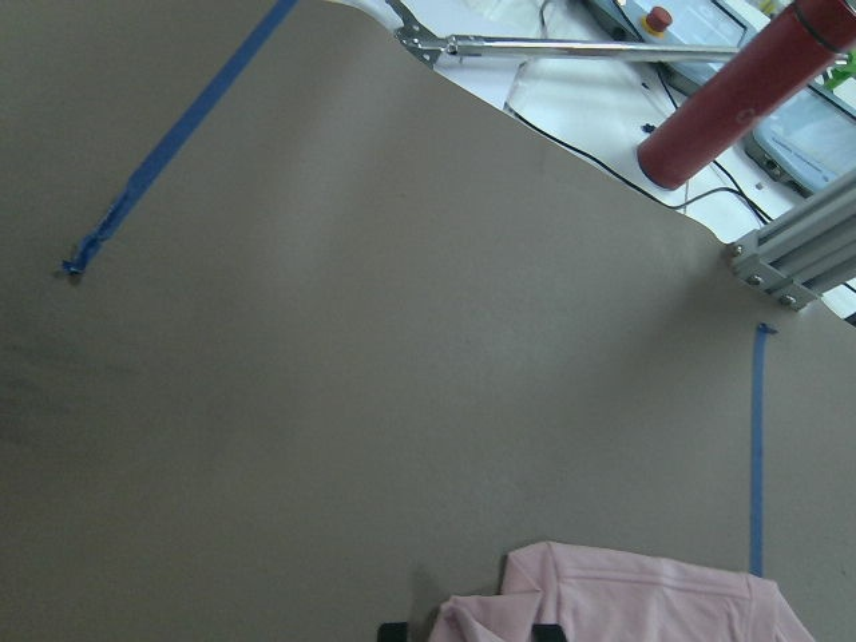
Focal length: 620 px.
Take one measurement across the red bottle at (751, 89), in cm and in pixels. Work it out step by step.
Physical span ≈ 5.8 cm
Edge pixels: (729, 62), (770, 111)
Span in pixels = √((770 - 729)² + (111 - 62)²) = 64 px
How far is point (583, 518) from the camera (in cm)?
32.6
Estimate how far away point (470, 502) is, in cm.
30.4
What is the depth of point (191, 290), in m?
0.29
